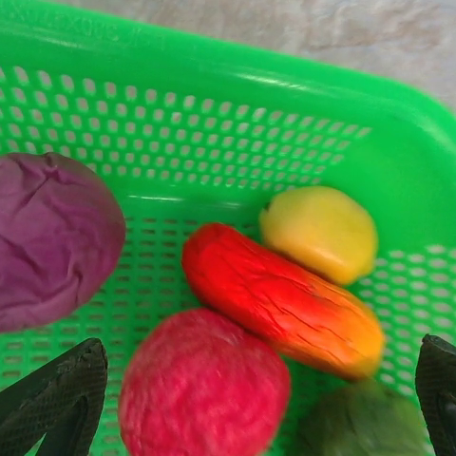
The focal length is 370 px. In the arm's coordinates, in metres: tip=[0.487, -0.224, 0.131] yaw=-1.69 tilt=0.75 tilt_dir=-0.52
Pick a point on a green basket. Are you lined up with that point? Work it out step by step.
Green basket: at (239, 104)
Going straight down, the gripper lands at: (212, 338)
Offset right in the picture: about 0.004 m
Offset up in the picture: about 0.091 m
Picture right, in the arm's axes = (cos(yaw), sin(yaw)) = (cos(-1.69), sin(-1.69)) = (-0.119, -0.993)
Picture up, in the arm's axes = (-sin(yaw), cos(yaw)) = (0.993, -0.119)
Move = offset right * picture right + offset up * picture up = 0.004 * (-0.119, -0.993) + 0.091 * (0.993, -0.119) = (0.090, -0.015) m
Target = tip + move = (0.487, -0.224) + (0.090, -0.015) = (0.577, -0.239) m
Distance to move = sqrt(0.090^2 + (-0.015)^2) = 0.091 m
Lined up (within 0.02 m)? 0.091 >= 0.02, so no
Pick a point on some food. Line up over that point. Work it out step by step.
Food: at (282, 299)
Going straight down, the gripper lands at: (212, 338)
Offset right in the picture: about 0.037 m
Offset up in the picture: about 0.016 m
Picture right, in the arm's axes = (cos(yaw), sin(yaw)) = (cos(-1.69), sin(-1.69)) = (-0.119, -0.993)
Picture up, in the arm's axes = (-sin(yaw), cos(yaw)) = (0.993, -0.119)
Move = offset right * picture right + offset up * picture up = 0.037 * (-0.119, -0.993) + 0.016 * (0.993, -0.119) = (0.011, -0.039) m
Target = tip + move = (0.487, -0.224) + (0.011, -0.039) = (0.498, -0.263) m
Distance to move = sqrt(0.011^2 + (-0.039)^2) = 0.041 m
Lined up before the move (within 0.02 m)? 0.041 >= 0.02, so no
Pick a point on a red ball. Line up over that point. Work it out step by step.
Red ball: at (203, 385)
Going straight down, the gripper lands at: (212, 338)
Offset right in the picture: about -0.005 m
Offset up in the picture: about -0.016 m
Picture right, in the arm's axes = (cos(yaw), sin(yaw)) = (cos(-1.69), sin(-1.69)) = (-0.119, -0.993)
Picture up, in the arm's axes = (-sin(yaw), cos(yaw)) = (0.993, -0.119)
Move = offset right * picture right + offset up * picture up = -0.005 * (-0.119, -0.993) + (-0.016) * (0.993, -0.119) = (-0.015, 0.007) m
Target = tip + move = (0.487, -0.224) + (-0.015, 0.007) = (0.472, -0.217) m
Distance to move = sqrt((-0.015)^2 + 0.007^2) = 0.017 m
Lined up before the move (within 0.02 m)? 0.017 < 0.02, so yes
